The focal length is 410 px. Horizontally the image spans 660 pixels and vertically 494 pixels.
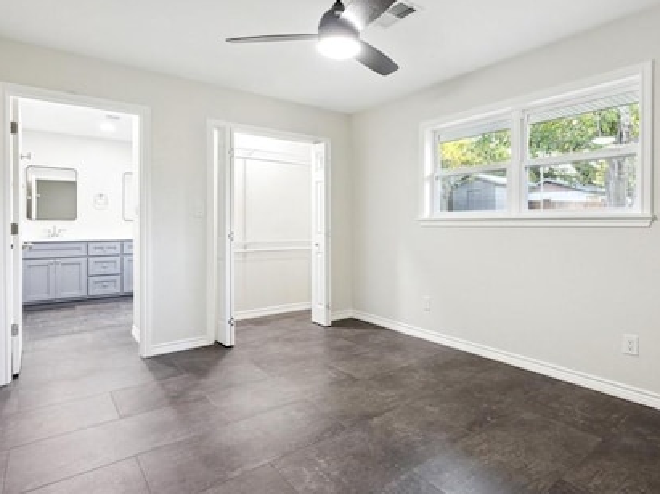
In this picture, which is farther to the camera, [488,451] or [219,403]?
[219,403]

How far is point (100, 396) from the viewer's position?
2.91 metres

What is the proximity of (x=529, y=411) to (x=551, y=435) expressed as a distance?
285 mm

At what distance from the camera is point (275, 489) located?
1840 mm

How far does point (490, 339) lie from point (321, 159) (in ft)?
8.74

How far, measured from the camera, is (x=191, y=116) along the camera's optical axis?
392 cm

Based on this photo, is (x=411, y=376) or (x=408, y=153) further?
(x=408, y=153)

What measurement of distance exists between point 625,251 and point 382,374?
6.19 feet

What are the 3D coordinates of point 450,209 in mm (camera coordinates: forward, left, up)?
(3898, -1183, 369)

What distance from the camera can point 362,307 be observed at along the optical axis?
4.95 meters

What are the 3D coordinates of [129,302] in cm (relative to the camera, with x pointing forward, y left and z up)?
(626, 281, -78)

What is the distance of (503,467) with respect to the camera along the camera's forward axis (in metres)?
1.91

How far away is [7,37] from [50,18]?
1.91ft

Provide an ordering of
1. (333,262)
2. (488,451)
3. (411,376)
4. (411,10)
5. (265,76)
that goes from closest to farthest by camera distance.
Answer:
(488,451), (411,10), (411,376), (265,76), (333,262)

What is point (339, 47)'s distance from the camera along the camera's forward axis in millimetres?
2242

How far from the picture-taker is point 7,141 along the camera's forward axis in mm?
3189

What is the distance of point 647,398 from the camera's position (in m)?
2.43

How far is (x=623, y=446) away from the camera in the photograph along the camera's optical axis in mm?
2018

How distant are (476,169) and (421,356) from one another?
5.66 ft

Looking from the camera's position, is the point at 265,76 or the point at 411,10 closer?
the point at 411,10

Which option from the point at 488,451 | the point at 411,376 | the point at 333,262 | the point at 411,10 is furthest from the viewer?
the point at 333,262

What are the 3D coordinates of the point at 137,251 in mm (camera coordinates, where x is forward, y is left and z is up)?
(3993, 1733, -27)

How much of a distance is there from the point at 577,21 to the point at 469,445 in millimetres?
2692
